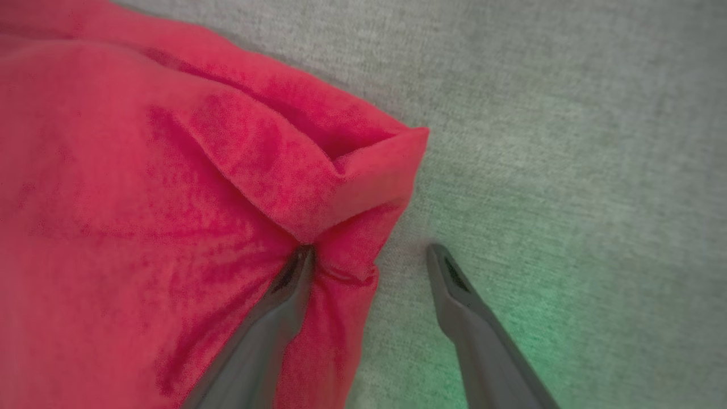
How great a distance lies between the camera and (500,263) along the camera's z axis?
8.8 centimetres

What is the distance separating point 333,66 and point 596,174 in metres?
0.088

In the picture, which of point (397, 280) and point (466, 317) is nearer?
point (466, 317)

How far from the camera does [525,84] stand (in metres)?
0.083

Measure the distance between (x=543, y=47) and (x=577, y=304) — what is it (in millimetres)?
80

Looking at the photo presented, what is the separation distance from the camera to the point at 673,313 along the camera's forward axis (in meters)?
0.081

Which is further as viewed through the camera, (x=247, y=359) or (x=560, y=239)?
(x=560, y=239)

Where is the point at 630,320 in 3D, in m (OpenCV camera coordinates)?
(0.084, 0.037, 0.083)

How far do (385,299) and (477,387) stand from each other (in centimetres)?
3.8

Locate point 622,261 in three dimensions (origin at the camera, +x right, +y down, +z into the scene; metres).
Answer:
(0.079, 0.018, 0.082)

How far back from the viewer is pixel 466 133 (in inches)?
3.40

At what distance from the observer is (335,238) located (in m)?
0.094

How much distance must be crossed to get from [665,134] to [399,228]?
8.5cm

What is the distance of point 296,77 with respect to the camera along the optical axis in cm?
8.4

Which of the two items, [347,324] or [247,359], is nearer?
[247,359]

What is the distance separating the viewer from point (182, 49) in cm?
9.1

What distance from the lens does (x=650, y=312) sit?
8.3 centimetres

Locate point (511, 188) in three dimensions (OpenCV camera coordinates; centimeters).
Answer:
(4.6, -0.5, 8.6)

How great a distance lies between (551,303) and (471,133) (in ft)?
0.194

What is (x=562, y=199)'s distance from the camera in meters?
0.084
